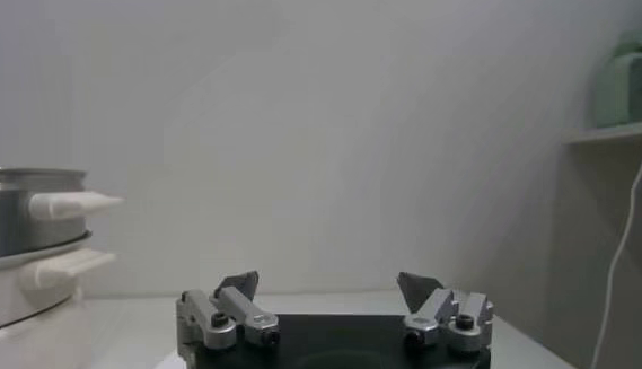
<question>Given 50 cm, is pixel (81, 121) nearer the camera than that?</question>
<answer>nope</answer>
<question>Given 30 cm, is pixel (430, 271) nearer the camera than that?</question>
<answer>nope</answer>
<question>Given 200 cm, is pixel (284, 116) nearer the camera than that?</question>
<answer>yep</answer>
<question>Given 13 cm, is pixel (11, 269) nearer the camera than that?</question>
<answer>nope</answer>
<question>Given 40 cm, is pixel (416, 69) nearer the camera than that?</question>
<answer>nope</answer>
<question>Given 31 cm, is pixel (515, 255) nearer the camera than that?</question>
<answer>nope</answer>
